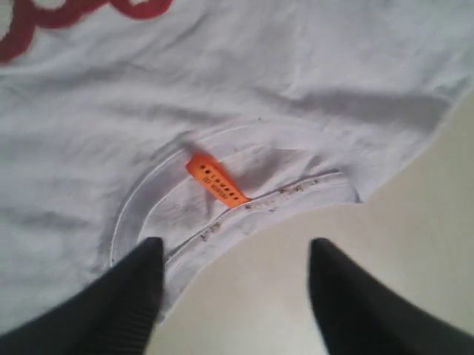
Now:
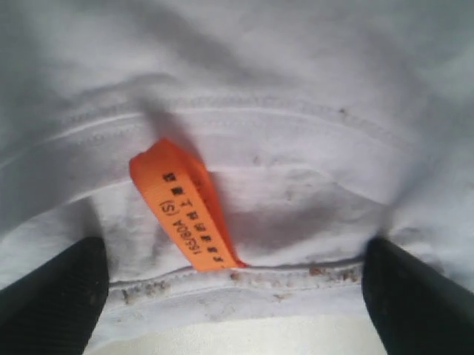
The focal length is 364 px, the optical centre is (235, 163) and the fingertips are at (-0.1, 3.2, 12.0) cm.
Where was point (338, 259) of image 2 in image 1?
[291, 182]
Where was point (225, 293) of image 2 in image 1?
[247, 218]
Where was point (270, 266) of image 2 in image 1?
[261, 195]
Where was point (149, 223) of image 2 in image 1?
[202, 195]
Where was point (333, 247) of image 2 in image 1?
[285, 176]
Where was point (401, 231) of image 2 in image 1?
[312, 158]
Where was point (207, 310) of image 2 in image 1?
[242, 230]
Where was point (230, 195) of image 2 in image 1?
[232, 170]
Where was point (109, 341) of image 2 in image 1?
[203, 267]
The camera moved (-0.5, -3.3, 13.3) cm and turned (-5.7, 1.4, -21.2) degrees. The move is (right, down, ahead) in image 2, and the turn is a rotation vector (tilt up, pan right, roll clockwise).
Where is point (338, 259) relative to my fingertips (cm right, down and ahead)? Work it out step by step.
Same point in image 1: (291, 182)
Lens distortion: small
Without the rotation = (291, 182) rotated by (5.7, -1.4, 21.2) degrees = (278, 164)
Parallax in y = 164 − 259 = -95 px
Pixels from centre = 164 − 163 = 1 px
Depth = (focal length × move down − pixels from centre × move ahead) ÷ parallax = (364 × (-3.3) − 1 × 13.3) ÷ (-95) = (-1201.2 − 13.3) ÷ (-95) = -1214.5 ÷ (-95) = 12.8 cm
Right of the camera = (x − centre x) × depth ÷ focal length = (338 − 235) × 12.8 ÷ 364 = 3.6 cm
Down from the camera = (y − centre y) × depth ÷ focal length = (259 − 163) × 12.8 ÷ 364 = 3.4 cm
From the fingertips = (right, down, depth) − fingertips = (3.6, 3.4, 12.8) − (-0.1, 3.2, 12.0) = (3.7, 0.2, 0.8) cm
Between the fingers? maybe
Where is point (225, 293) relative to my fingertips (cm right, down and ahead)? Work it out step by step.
Same point in image 1: (247, 218)
Lens distortion: small
Without the rotation = (247, 218) rotated by (5.7, -1.4, 21.2) degrees = (224, 181)
Parallax in y = 181 − 293 = -112 px
Pixels from centre = 181 − 163 = 18 px
Depth = (focal length × move down − pixels from centre × move ahead) ÷ parallax = (364 × (-3.3) − 18 × 13.3) ÷ (-112) = (-1201.2 − 239.4) ÷ (-112) = -1440.6 ÷ (-112) = 12.9 cm
Right of the camera = (x − centre x) × depth ÷ focal length = (225 − 235) × 12.9 ÷ 364 = -0.4 cm
Down from the camera = (y − centre y) × depth ÷ focal length = (293 − 163) × 12.9 ÷ 364 = 4.6 cm
From the fingertips = (right, down, depth) − fingertips = (-0.4, 4.6, 12.9) − (-0.1, 3.2, 12.0) = (-0.3, 1.4, 0.9) cm
Between the fingers? maybe
